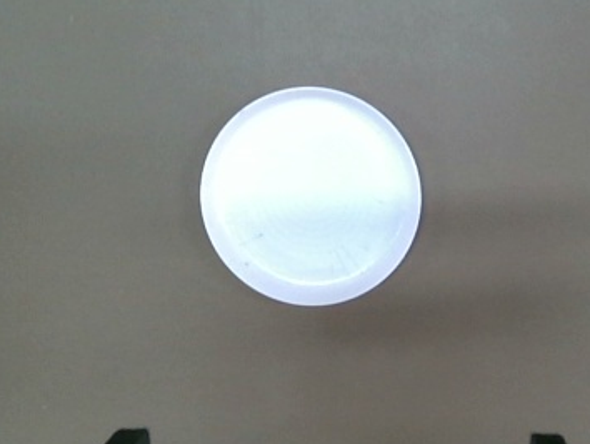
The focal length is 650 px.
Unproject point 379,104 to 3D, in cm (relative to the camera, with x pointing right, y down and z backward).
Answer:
(7.2, -9.9, -53.9)

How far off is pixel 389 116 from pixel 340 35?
0.253ft

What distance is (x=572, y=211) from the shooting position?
0.531m

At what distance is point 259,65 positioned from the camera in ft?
1.798

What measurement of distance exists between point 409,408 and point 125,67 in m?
0.386

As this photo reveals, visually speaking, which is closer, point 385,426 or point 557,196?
point 557,196

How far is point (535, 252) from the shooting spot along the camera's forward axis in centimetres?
54.1

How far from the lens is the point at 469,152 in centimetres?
53.6

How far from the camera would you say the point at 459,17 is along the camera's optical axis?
1.697 ft

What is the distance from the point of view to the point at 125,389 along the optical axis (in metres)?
0.614

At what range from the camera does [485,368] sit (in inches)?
22.21

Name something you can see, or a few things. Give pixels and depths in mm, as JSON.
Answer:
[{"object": "pale plate", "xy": [312, 196], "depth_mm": 559}]

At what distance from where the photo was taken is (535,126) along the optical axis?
1.716 feet

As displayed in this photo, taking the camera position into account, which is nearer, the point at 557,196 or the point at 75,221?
the point at 557,196

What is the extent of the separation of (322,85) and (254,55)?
62mm

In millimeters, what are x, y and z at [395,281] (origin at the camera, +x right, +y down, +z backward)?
(89, 52, -563)

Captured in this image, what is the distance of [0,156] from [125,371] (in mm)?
217
